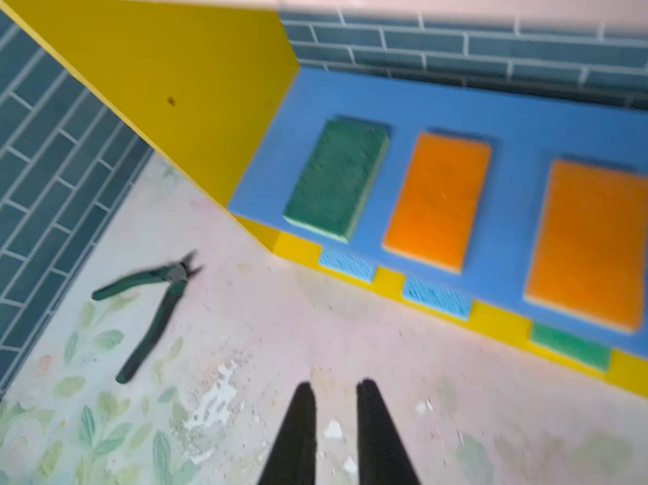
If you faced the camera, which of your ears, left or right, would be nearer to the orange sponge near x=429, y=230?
left
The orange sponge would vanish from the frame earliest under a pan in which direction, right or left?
left
